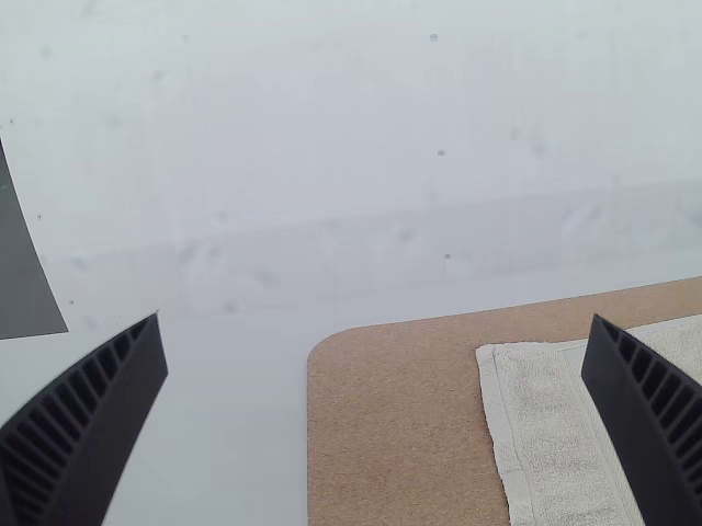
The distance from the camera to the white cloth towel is 33.0 centimetres.
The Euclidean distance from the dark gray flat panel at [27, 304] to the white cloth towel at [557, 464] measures 87.7 centimetres.
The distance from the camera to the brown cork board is 36.8 centimetres.
